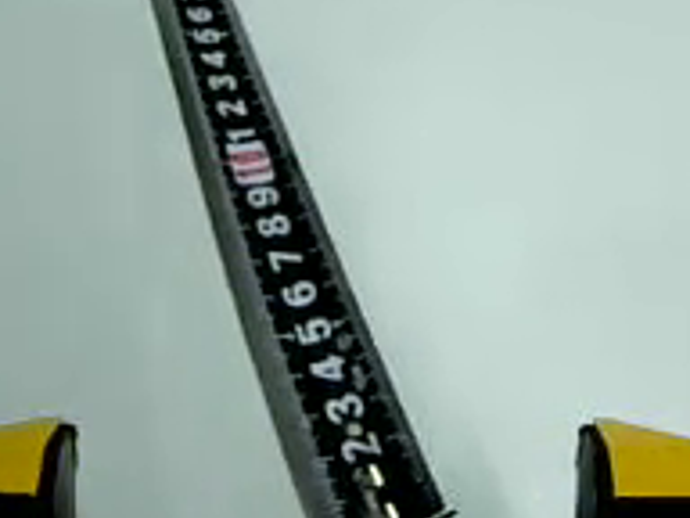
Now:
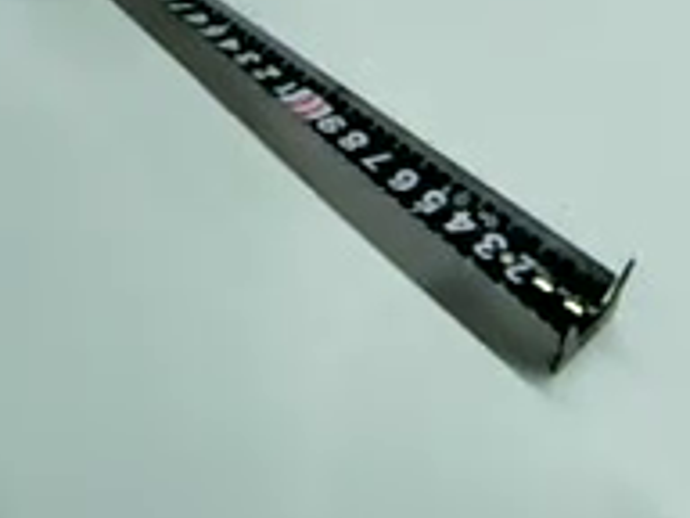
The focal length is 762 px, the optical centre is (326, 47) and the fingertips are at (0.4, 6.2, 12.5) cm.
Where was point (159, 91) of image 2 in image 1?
[135, 87]
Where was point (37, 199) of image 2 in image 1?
out of view
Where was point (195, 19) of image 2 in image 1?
[196, 16]
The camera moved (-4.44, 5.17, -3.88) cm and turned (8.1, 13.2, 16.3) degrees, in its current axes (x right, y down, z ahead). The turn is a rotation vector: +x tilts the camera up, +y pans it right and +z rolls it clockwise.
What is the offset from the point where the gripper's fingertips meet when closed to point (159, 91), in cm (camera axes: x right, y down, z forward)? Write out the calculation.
In image 1: (135, 87)
Lens distortion: small
With the camera's turn undone = (135, 87) rotated by (-8.1, -13.2, -16.3) degrees = (-34, 289)
Parallax in y = 289 - 91 = 198 px
Pixels from centre = 289 - 47 = 242 px
Depth = (focal length * move down - pixels from centre * move ahead) / parallax = (762 * 5.17 - 242 * (-3.88)) / 198 = (3939.54 - (-938.96)) / 198 = 4878.5 / 198 = 24.6 cm
Right of the camera = (x - centre x) * depth / focal length = (159 - 326) * 24.6 / 762 = -5.4 cm
Down from the camera = (y - centre y) * depth / focal length = (91 - 47) * 24.6 / 762 = 1.4 cm
From the fingertips = (right, down, depth) - fingertips = (-5.4, 1.4, 24.6) - (0.4, 6.2, 12.5) = (-5.8, -4.8, 12.1) cm
Would the fingertips close on that exact spot? no
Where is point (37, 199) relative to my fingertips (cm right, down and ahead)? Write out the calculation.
In image 1: out of view, so can't triangulate
Estimated depth ≈ 21.1 cm
Right of the camera ≈ -8.5 cm
Down from the camera ≈ 4.5 cm
From the fingertips = (right, down, depth) - fingertips = (-8.5, 4.5, 21.1) - (0.4, 6.2, 12.5) = (-8.9, -1.7, 8.6) cm
Would the fingertips close on that exact spot? no
